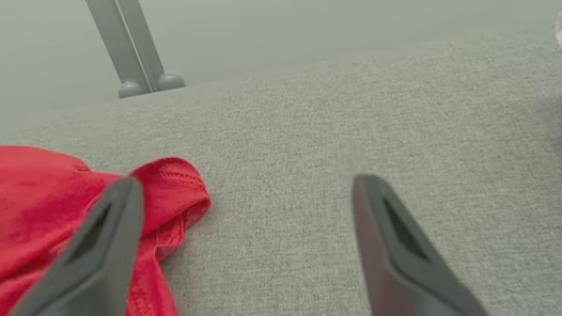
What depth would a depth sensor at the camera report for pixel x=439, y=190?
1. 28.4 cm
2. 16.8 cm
1. 28.4 cm

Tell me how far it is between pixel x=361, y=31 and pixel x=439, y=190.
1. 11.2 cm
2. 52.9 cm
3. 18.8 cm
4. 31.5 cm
2. 52.9 cm

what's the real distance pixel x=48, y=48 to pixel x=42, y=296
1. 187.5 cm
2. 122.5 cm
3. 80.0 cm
3. 80.0 cm

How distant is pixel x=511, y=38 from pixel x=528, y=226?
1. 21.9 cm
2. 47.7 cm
1. 21.9 cm

